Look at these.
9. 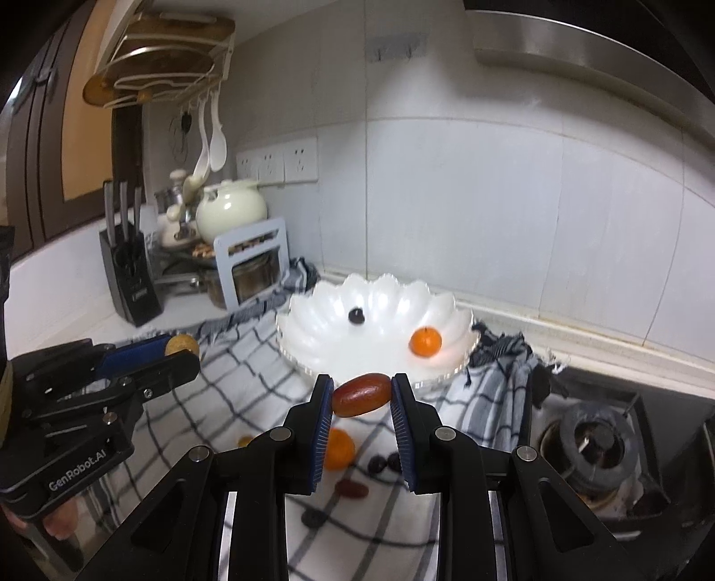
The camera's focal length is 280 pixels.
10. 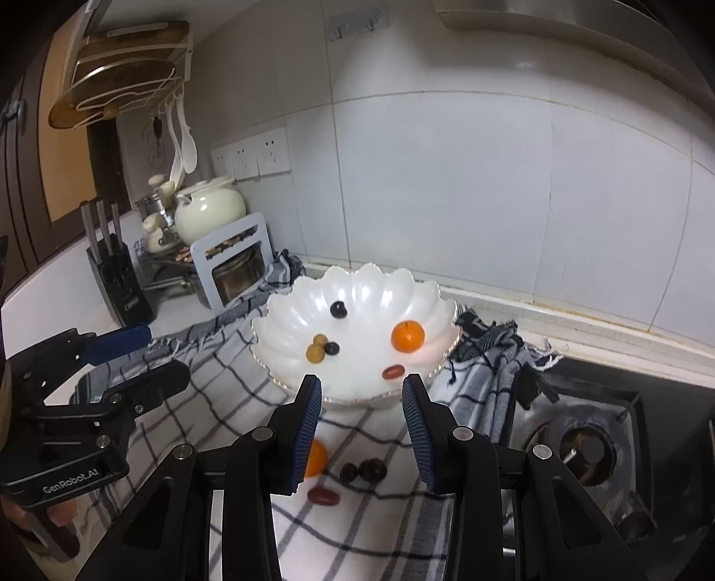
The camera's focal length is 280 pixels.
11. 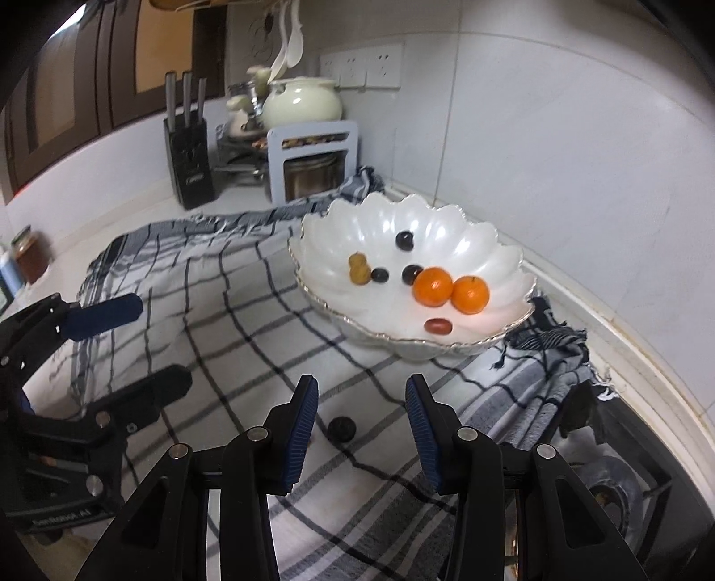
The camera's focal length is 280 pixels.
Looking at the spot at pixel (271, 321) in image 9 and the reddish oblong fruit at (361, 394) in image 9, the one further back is the spot at pixel (271, 321) in image 9.
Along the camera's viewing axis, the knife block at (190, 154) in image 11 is 44.3 cm out.
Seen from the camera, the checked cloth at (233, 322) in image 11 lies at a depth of 28.6 cm.
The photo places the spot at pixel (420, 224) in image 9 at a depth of 45.4 cm.
